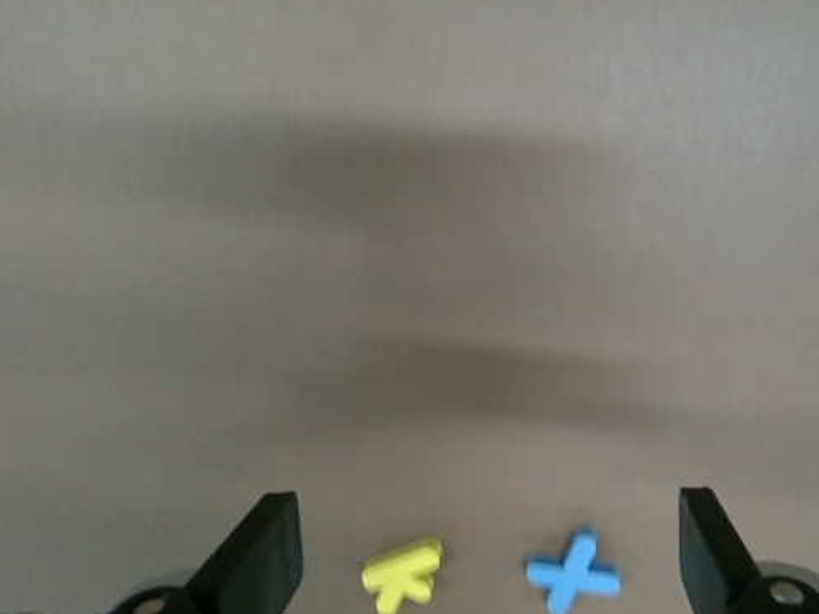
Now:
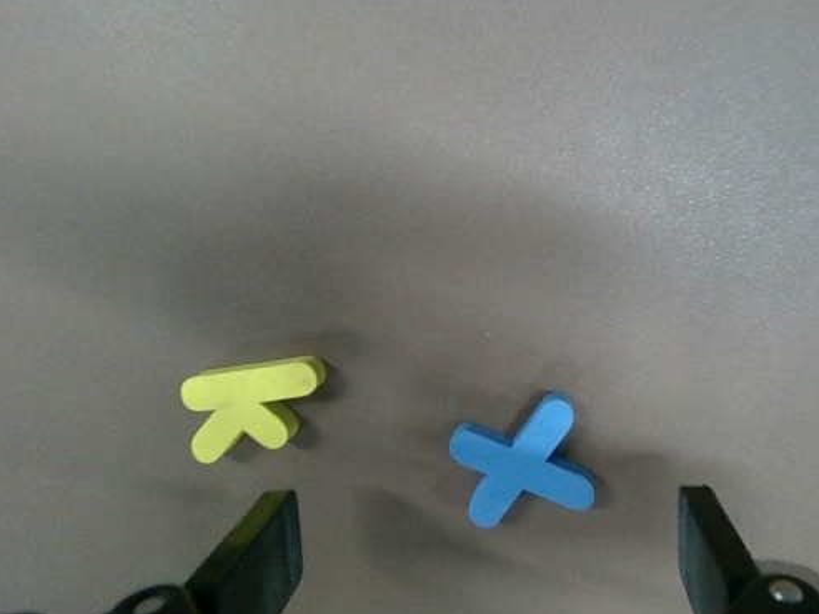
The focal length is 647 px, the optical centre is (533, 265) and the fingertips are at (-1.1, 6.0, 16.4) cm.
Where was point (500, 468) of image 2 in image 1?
[560, 582]
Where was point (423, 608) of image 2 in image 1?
out of view
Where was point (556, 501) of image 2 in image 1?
[598, 592]
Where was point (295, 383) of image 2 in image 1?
[427, 561]
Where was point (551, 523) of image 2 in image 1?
[598, 605]
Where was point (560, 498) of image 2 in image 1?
[600, 590]
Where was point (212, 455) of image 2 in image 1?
[390, 613]
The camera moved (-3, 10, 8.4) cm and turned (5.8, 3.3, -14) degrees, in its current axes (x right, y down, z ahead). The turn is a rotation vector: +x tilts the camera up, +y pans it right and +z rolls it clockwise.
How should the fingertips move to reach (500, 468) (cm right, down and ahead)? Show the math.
Same point in image 1: (560, 582)
Lens distortion: small
Without the rotation = (560, 582) rotated by (-5.8, -3.3, 14) degrees = (433, 660)
Disparity in y = 660 − 468 = 192 px
Pixels from centre = 660 − 265 = 395 px
Depth = (focal length × move down − pixels from centre × move ahead) / disparity = (647 × 10 − 395 × 8.4) / 192 = (6470 − 3318) / 192 = 3152 / 192 = 16.4 cm
Right of the camera = (x − centre x) × depth / focal length = (500 − 533) × 16.4 / 647 = -0.8 cm
Down from the camera = (y − centre y) × depth / focal length = (468 − 265) × 16.4 / 647 = 5.1 cm
From the fingertips = (right, down, depth) − fingertips = (-0.8, 5.1, 16.4) − (-1.1, 6.0, 16.4) = (0.3, -0.9, 0.0) cm
Between the fingers? yes
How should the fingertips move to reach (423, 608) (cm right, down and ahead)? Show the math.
Same point in image 1: out of view, so can't triangulate
Depth by eye ≈ 17.0 cm
Right of the camera = (x − centre x) × depth / focal length = (423 − 533) × 17.0 / 647 = -2.9 cm
Down from the camera = (y − centre y) × depth / focal length = (608 − 265) × 17.0 / 647 = 9.0 cm
From the fingertips = (right, down, depth) − fingertips = (-2.9, 9.0, 17.0) − (-1.1, 6.0, 16.4) = (-1.8, 3.0, 0.6) cm
Between the fingers? no
